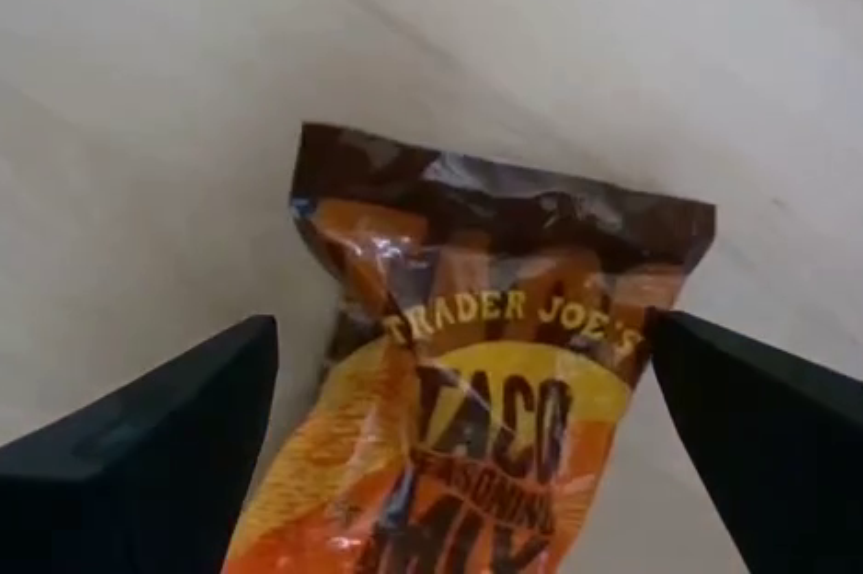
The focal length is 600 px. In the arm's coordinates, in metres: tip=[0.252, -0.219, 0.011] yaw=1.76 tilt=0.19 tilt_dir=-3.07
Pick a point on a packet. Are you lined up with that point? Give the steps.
Packet: pixel (505, 264)
Going straight down, the gripper lands at: (460, 343)
Offset right in the picture ≈ 0.007 m
Offset up in the picture ≈ 0.016 m
Picture right, in the arm's axes = (cos(yaw), sin(yaw)) = (cos(1.76), sin(1.76)) = (-0.188, 0.982)
Picture up, in the arm's axes = (-sin(yaw), cos(yaw)) = (-0.982, -0.188)
Move = offset right * picture right + offset up * picture up = 0.007 * (-0.188, 0.982) + 0.016 * (-0.982, -0.188) = (-0.017, 0.004) m
New position = tip + move = (0.252, -0.219) + (-0.017, 0.004) = (0.235, -0.215) m
Length of the move = sqrt((-0.017)^2 + 0.004^2) = 0.017 m
Lined up (within 0.02 m)? 0.017 < 0.02, so yes
